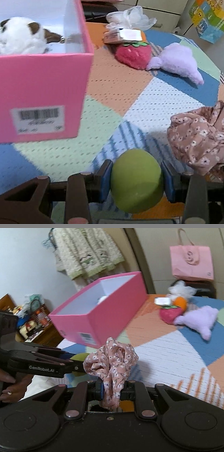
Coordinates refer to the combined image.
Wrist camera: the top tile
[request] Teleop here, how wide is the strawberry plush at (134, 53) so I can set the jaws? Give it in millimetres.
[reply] 65 mm
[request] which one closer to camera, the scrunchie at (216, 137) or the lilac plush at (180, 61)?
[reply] the scrunchie
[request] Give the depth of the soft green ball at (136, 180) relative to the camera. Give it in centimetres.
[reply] 12 cm
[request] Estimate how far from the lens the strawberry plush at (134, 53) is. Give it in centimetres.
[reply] 33 cm
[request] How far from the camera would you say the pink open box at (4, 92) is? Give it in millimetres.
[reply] 136 mm
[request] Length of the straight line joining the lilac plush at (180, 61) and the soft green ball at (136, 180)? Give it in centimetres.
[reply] 28 cm
